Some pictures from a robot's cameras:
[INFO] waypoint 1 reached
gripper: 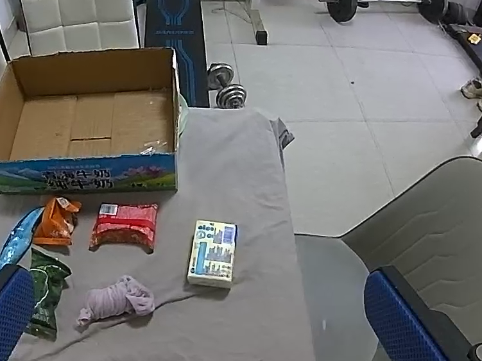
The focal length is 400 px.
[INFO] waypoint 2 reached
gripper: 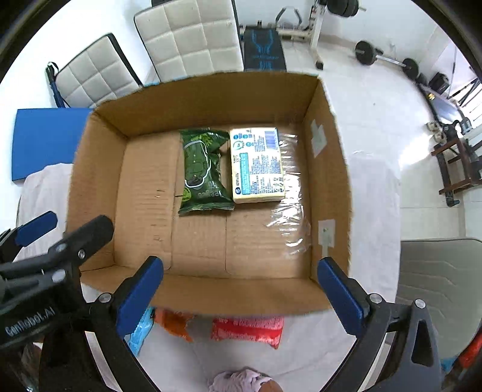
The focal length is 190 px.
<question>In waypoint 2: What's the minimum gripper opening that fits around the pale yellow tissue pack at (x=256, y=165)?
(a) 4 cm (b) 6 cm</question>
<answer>b</answer>
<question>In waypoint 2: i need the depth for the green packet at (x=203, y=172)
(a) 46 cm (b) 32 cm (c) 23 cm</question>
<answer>c</answer>
